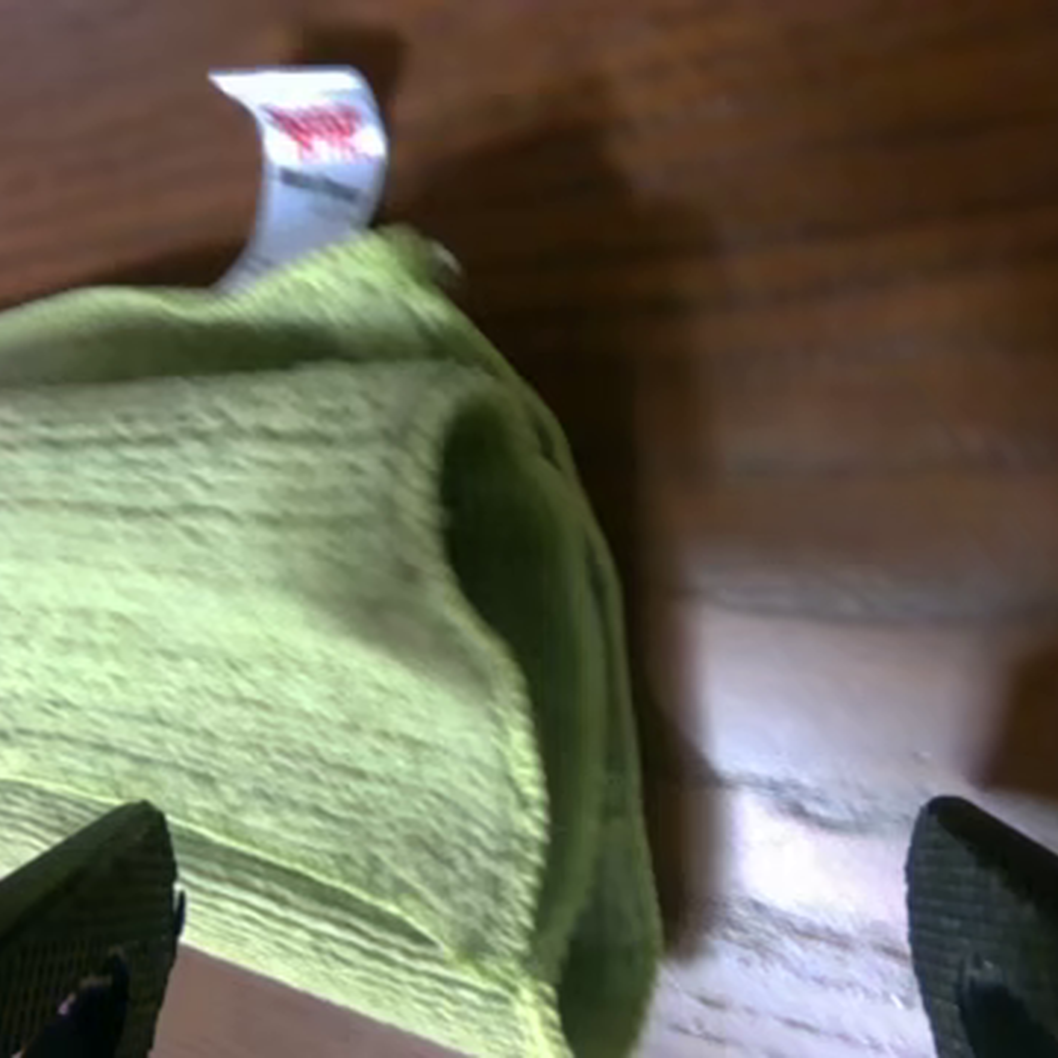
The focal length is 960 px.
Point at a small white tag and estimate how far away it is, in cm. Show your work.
Location: (312, 107)
Edges: (298, 68), (303, 253)
Span in pixels = sqrt((303 - 298)^2 + (253 - 68)^2) = 185 px
Real span: about 2.5 cm
Distance from the camera = focal length * real span / span in pixels = 960 * 2.5 / 185 = 13.0 cm
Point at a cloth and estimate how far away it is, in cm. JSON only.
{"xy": [51, 533], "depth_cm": 14.6}
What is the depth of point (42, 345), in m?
0.169
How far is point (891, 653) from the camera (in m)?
0.105
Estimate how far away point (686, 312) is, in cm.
10.9
